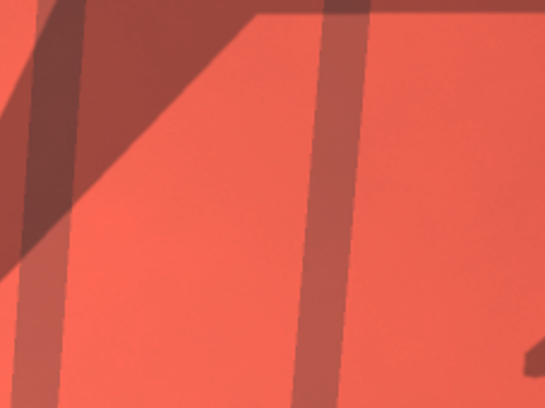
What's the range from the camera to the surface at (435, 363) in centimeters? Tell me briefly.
Looks like 17.3 cm.
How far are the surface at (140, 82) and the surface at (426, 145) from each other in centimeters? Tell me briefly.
Somewhere around 5.3 cm.
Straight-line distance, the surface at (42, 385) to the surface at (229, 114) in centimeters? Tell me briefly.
Roughly 6.0 cm in a straight line.
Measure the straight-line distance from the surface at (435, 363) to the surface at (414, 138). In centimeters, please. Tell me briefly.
roughly 4.2 cm
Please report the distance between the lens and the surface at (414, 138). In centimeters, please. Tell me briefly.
Maybe 16.8 cm.
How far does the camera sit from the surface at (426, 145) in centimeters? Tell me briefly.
Estimated at 16.8 cm.
